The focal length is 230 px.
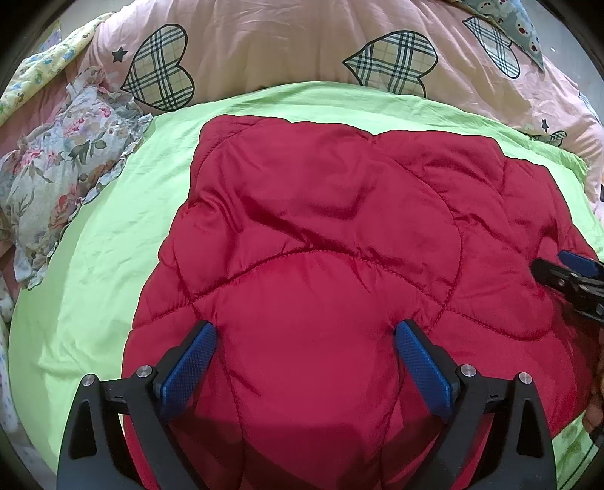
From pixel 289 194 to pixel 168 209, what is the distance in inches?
8.59

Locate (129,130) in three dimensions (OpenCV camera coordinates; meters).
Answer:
(-0.352, -0.241, 0.328)

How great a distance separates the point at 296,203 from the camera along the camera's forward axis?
13.3cm

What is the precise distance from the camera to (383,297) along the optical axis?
0.383ft

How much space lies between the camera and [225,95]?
1.256 ft

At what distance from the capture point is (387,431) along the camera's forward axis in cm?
8.6

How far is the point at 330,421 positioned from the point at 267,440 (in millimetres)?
33

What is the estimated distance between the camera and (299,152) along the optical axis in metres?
0.14

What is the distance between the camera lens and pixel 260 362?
4.09 inches

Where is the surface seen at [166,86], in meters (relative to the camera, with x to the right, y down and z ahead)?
(-0.272, -0.324, 0.321)

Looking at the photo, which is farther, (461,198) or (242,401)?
(461,198)

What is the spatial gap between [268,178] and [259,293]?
0.228 feet

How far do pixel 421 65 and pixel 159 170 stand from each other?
1.531ft

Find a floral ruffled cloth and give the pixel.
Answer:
(64, 166)

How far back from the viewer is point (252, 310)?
0.372 feet

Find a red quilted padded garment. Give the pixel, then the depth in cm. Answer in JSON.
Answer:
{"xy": [321, 234], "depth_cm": 13.1}

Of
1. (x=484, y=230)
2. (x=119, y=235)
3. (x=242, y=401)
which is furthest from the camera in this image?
(x=119, y=235)

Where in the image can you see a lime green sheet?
(98, 241)

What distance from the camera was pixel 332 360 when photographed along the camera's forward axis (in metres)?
0.10

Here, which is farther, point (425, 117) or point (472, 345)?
point (425, 117)
